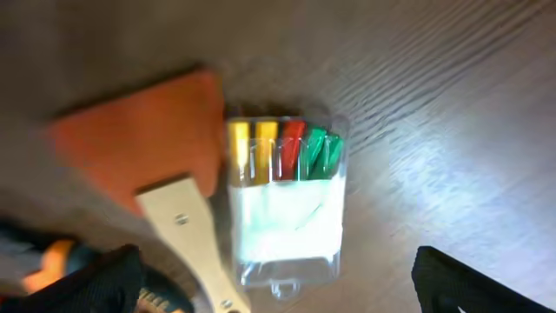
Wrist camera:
Current distance from fingertips to the wooden handle located at x=187, y=236?
A) 0.218 m B) 0.117 m
B) 0.117 m
